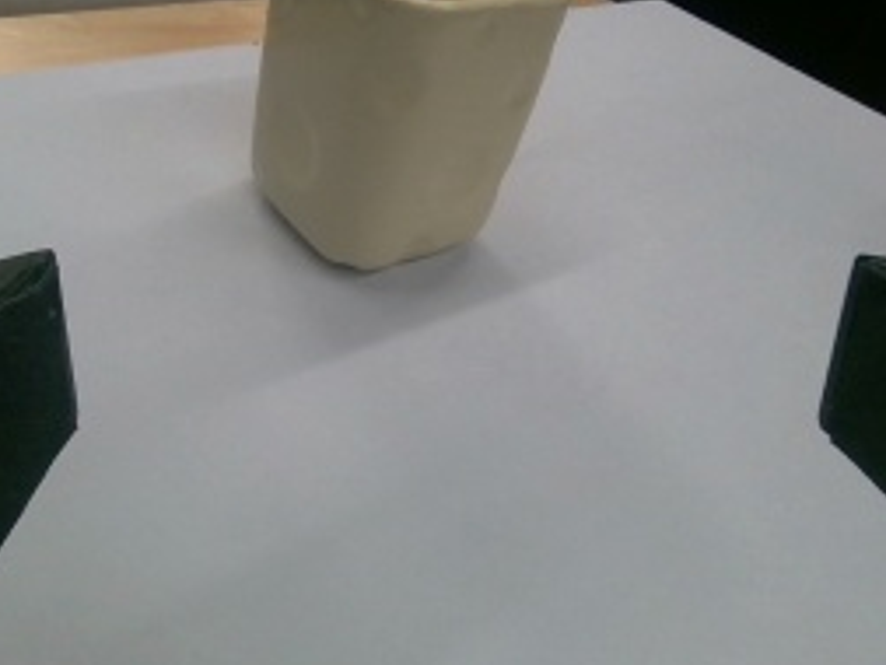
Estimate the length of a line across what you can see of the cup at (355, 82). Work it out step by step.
Real size ≈ 9.7 cm
Endpoints: (262, 59), (524, 124)
Size in pixels = √((524 − 262)² + (124 − 59)²) = 270 px
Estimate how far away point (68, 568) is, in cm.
18.5
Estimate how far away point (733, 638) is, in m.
0.206
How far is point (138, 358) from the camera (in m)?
0.238
